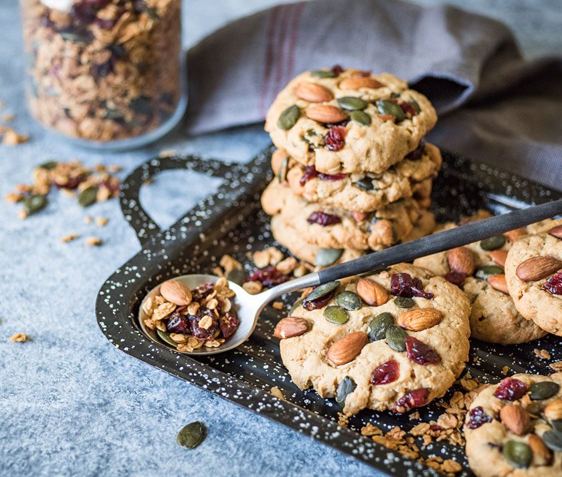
In this image, is the stack of cookies seen at (348, 165) narrower than 40 millimetres? (yes/no)

no

Grasp planning: width of the cookie with almonds seen at (381, 339)?

around 83 millimetres

Checking: how far is the red dried cranberry seen at (412, 400) from my camera right now?

around 446 millimetres

What is the maximum extent of the dried cranberry seen at (407, 286)?

around 21 millimetres

